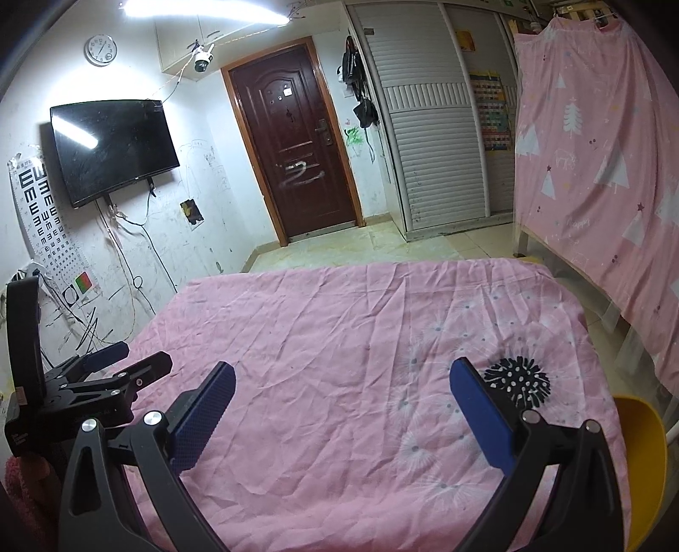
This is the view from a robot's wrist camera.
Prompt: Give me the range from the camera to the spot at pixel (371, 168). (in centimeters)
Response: 227 centimetres

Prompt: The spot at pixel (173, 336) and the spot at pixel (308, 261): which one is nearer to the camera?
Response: The spot at pixel (173, 336)

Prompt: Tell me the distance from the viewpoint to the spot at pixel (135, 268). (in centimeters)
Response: 103 centimetres

